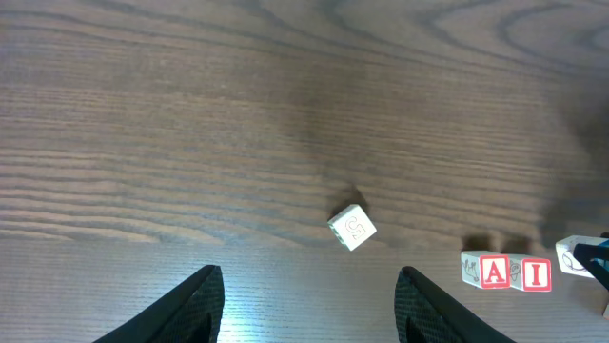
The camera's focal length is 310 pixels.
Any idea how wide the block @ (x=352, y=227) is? It's about 1.3in across.
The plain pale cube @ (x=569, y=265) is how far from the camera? Depth: 11.9in.
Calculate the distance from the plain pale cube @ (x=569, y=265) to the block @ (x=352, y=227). Approximately 8.8in.
